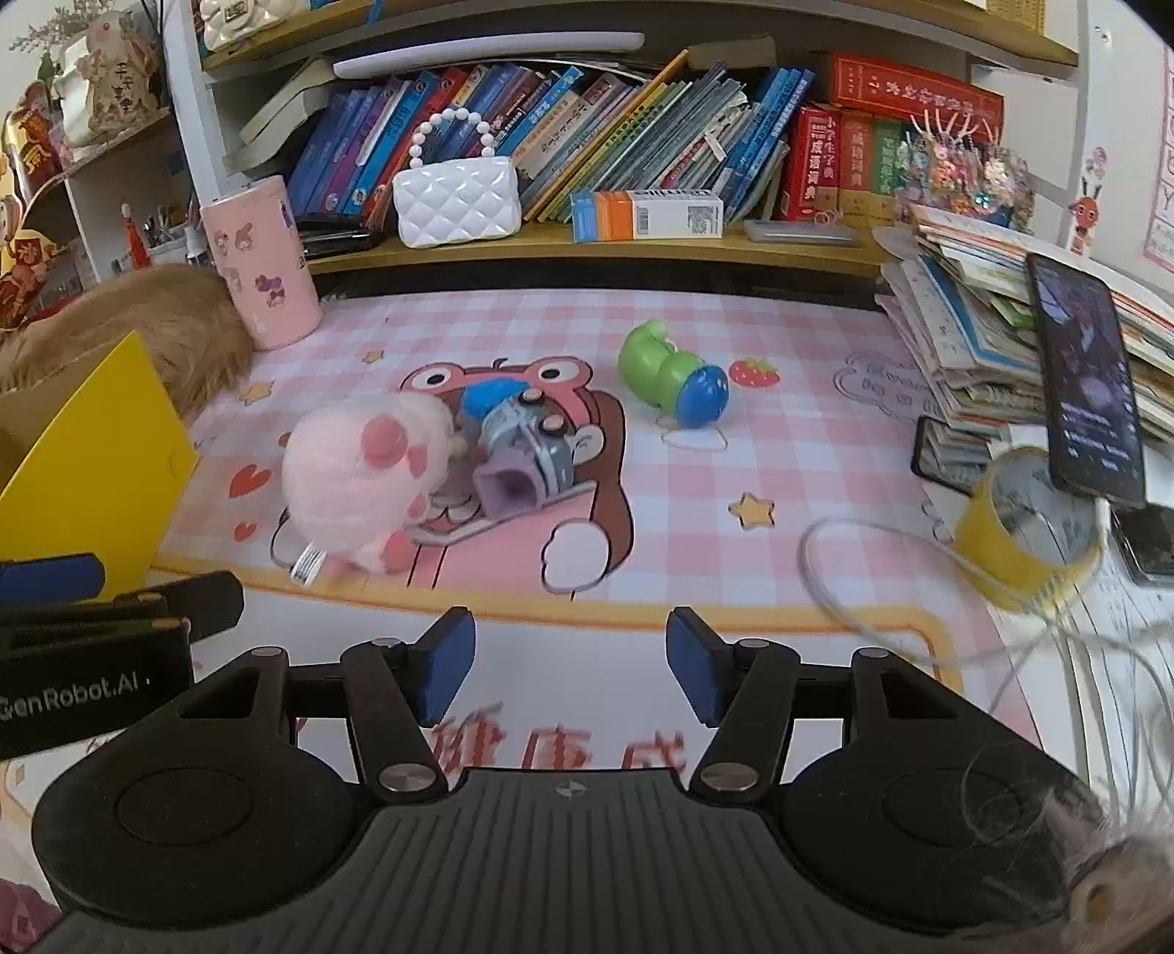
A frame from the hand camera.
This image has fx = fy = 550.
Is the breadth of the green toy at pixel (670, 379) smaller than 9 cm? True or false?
true
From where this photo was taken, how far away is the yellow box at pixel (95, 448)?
around 0.236 m
